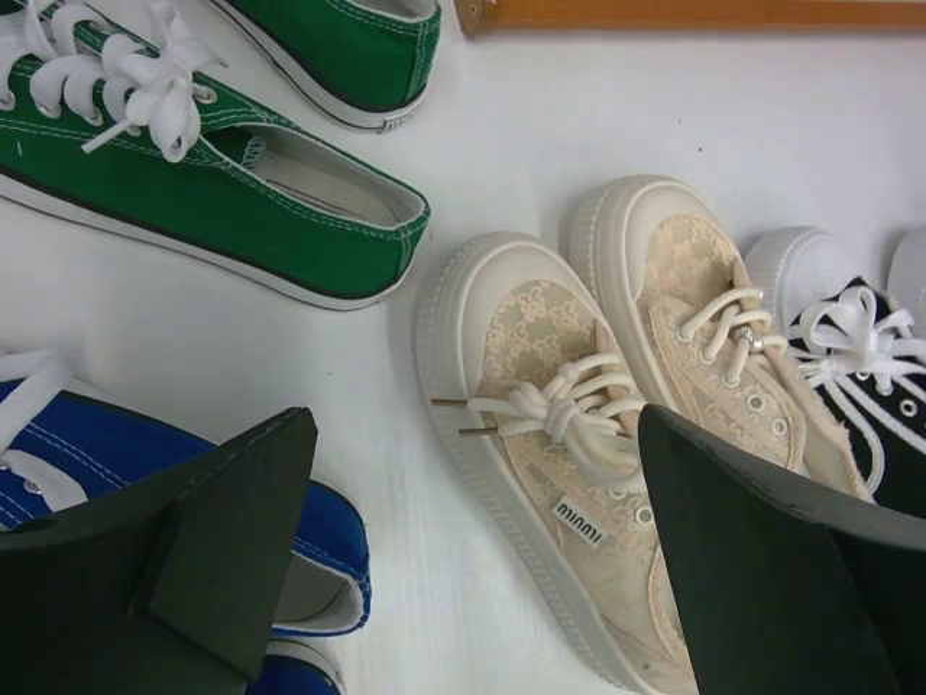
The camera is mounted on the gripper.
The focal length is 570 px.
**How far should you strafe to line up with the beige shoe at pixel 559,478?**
Around 3.8 cm to the right.

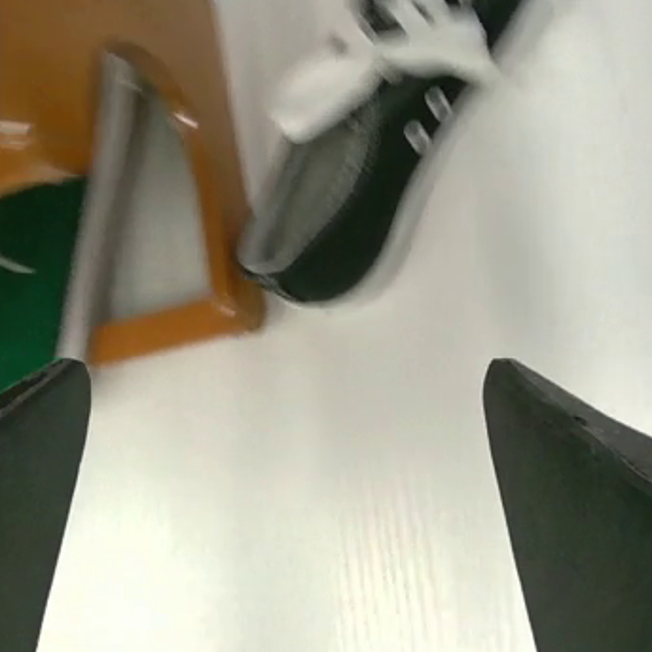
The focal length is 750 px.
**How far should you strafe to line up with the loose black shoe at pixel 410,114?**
Around 4.7 cm to the right.

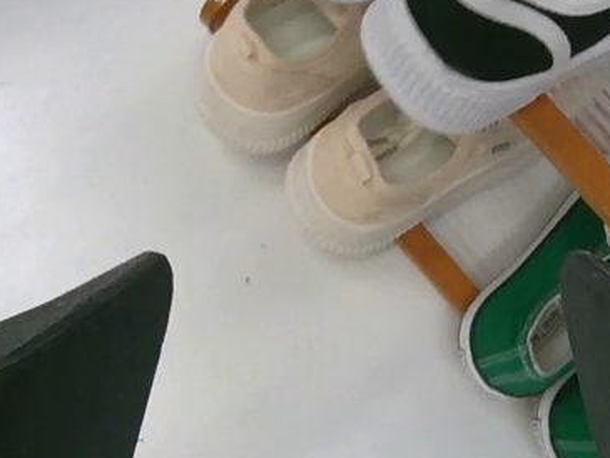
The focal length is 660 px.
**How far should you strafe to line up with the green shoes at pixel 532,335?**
Around 8.5 cm to the right.

